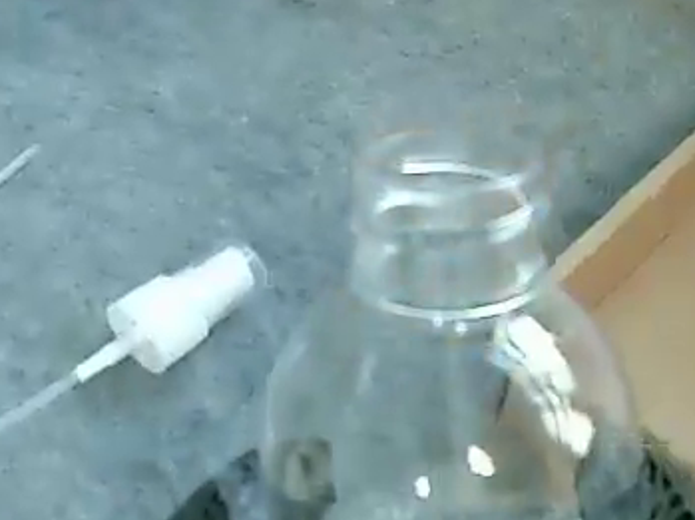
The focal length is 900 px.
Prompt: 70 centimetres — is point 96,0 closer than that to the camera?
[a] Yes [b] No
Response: a

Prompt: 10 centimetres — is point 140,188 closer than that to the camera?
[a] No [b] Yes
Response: a

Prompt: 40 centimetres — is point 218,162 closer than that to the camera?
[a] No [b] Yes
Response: b

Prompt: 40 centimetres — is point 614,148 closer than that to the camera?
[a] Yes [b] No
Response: a

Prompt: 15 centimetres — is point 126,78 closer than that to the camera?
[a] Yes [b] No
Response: b

